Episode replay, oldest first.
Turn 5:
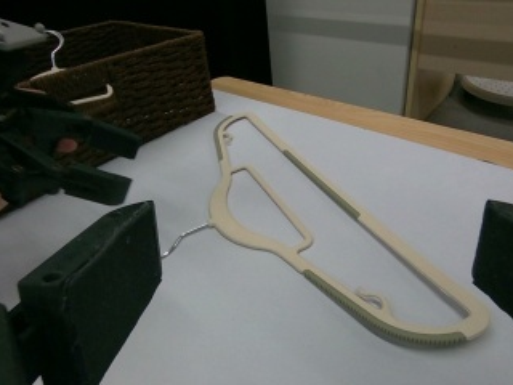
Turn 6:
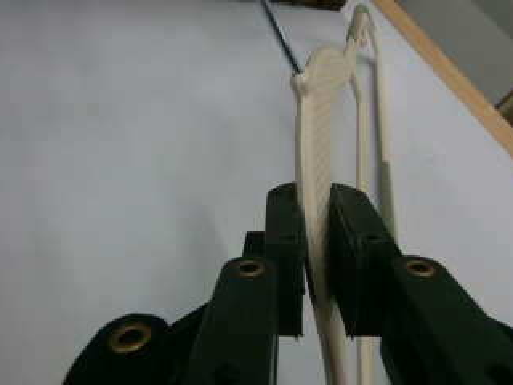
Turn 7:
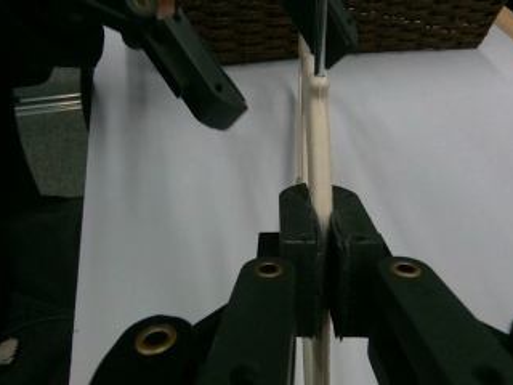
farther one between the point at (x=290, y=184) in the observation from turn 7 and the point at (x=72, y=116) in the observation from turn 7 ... the point at (x=72, y=116) in the observation from turn 7
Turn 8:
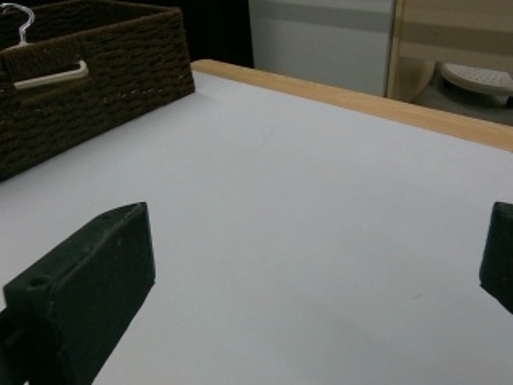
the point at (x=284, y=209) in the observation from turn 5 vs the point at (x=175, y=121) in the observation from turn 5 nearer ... the point at (x=284, y=209) in the observation from turn 5
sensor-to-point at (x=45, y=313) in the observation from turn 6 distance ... 130 millimeters
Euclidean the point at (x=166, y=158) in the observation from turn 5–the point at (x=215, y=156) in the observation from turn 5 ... 66 millimeters
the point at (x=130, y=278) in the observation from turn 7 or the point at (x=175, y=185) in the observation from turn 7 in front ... the point at (x=130, y=278) in the observation from turn 7
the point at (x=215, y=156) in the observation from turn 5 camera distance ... 451 millimeters
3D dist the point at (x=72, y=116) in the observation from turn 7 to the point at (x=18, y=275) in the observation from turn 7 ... 1160 millimeters
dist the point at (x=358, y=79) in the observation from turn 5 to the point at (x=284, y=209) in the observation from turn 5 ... 1349 millimeters
